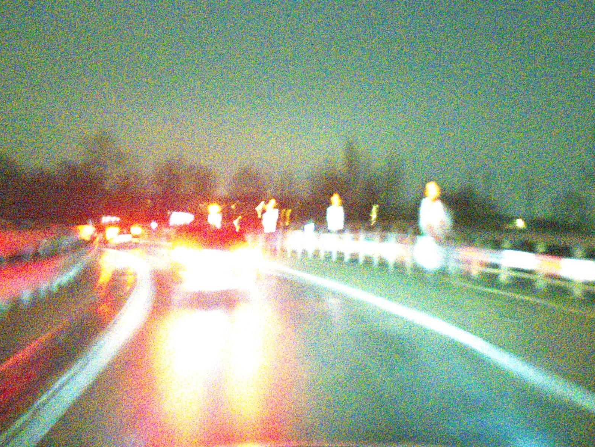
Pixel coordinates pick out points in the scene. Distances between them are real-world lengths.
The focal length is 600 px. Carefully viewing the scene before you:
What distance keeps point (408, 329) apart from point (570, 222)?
11.8 feet

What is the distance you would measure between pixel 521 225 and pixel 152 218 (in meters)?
28.8

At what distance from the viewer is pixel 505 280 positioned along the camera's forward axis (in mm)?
13941

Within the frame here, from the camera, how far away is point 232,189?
1566 inches

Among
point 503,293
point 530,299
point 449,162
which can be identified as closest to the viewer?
point 530,299

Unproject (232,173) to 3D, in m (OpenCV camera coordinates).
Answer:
(-3.52, -2.58, 32.71)

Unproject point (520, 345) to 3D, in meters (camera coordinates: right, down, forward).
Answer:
(2.95, 1.54, 7.91)

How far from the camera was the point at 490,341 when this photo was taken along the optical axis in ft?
26.6

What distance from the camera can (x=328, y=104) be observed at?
2501cm

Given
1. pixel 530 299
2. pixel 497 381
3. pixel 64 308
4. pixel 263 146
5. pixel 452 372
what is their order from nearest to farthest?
pixel 497 381 → pixel 452 372 → pixel 64 308 → pixel 530 299 → pixel 263 146

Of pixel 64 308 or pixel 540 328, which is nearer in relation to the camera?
pixel 540 328

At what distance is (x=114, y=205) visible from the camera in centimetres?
5601

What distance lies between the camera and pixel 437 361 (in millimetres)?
7032

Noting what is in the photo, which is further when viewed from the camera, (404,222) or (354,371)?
(404,222)

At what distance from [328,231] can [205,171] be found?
16.3 meters

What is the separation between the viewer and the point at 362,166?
2518 cm

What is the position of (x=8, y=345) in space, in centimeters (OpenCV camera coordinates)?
(-362, 145, 764)

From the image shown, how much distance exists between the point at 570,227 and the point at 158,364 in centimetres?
720

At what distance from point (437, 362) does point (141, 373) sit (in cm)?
337

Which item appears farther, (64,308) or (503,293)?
(503,293)

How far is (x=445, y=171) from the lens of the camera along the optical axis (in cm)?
1764

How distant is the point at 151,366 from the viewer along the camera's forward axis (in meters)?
6.96

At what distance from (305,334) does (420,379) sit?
2.66 metres
